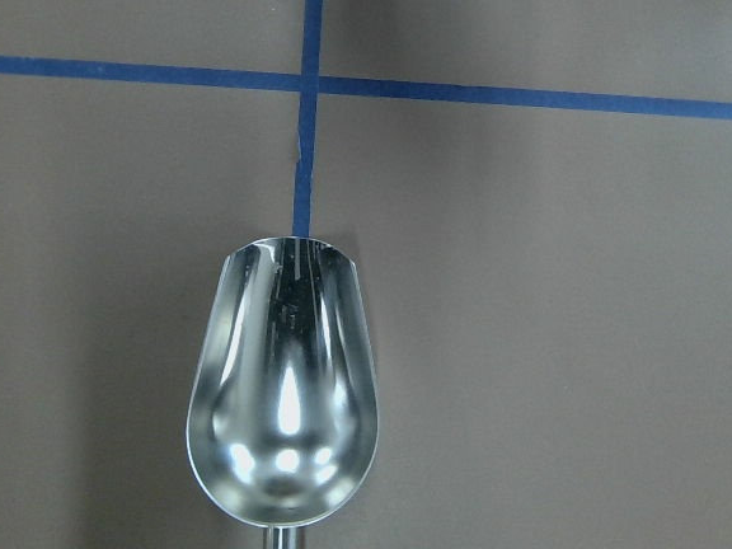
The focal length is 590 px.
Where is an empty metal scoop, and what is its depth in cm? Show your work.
Pixel: (282, 384)
Edge pixels: (195, 383), (374, 383)
Apparent size = 374 - 195 = 179 px
Real size: about 9.4 cm
Distance from the camera = focal length * real size / apparent size = 590 * 9.4 / 179 = 31.0 cm
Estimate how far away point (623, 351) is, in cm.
34.6
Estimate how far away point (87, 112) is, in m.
0.331
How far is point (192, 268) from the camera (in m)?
0.333
